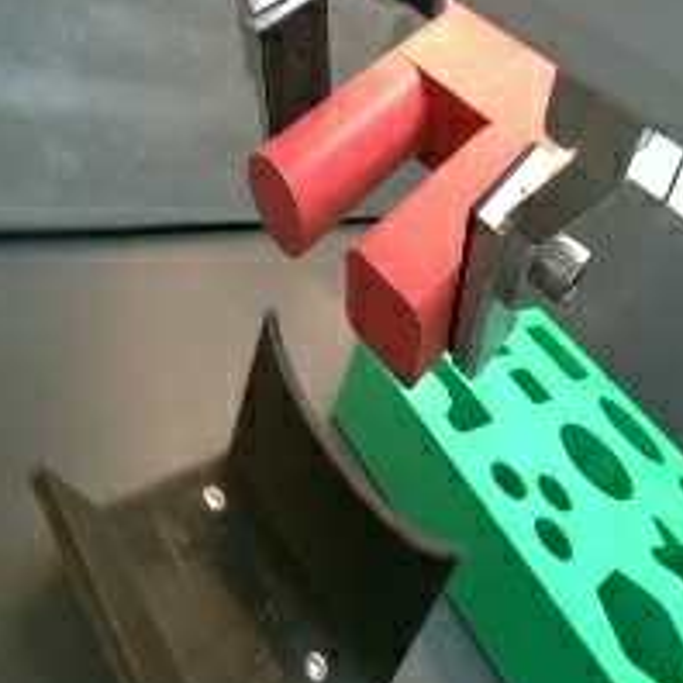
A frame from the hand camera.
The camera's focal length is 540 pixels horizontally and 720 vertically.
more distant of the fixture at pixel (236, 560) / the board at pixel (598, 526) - The board
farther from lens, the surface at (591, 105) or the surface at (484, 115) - The surface at (484, 115)
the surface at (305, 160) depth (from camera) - 13.7 centimetres
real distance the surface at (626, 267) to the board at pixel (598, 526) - 32.0 centimetres
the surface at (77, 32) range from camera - 37.4 centimetres
